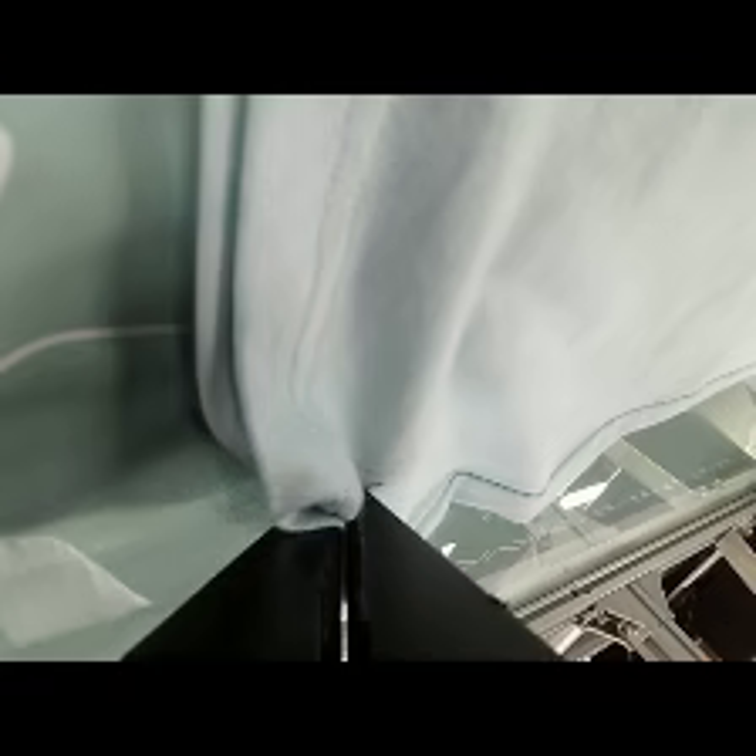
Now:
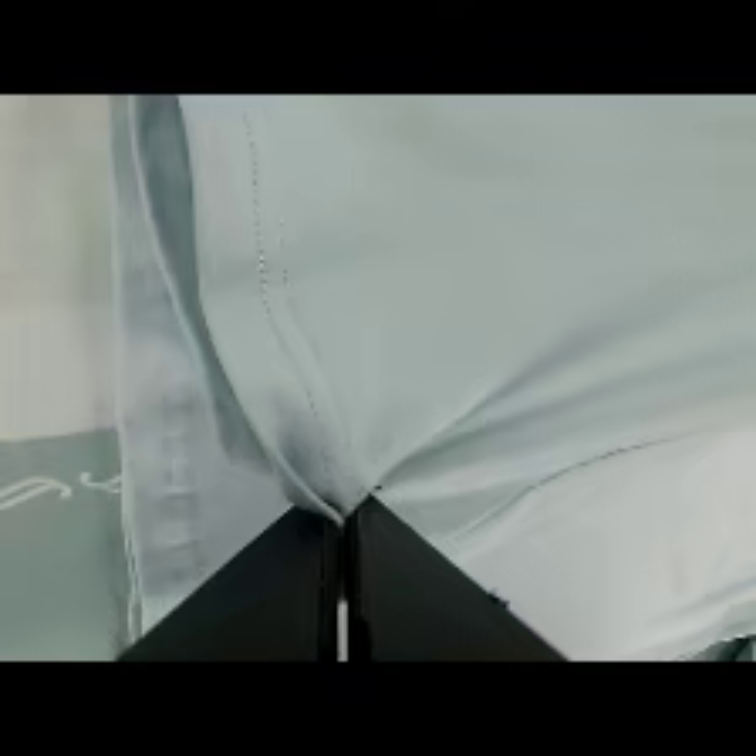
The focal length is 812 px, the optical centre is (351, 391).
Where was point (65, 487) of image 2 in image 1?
out of view
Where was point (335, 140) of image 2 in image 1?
out of view
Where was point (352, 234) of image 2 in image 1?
out of view
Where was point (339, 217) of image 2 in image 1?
out of view
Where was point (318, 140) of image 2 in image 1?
out of view
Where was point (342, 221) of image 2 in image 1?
out of view
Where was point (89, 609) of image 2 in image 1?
out of view
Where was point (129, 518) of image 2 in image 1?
out of view
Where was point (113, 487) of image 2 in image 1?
out of view
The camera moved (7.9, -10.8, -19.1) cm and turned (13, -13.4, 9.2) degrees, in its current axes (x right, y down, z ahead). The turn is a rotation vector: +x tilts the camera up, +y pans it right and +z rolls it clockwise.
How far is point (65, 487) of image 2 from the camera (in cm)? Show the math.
Match in image 1: out of view, so can't triangulate
Depth ≈ 24.2 cm
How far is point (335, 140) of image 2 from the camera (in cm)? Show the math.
Match in image 1: out of view, so can't triangulate
Depth ≈ 23.0 cm
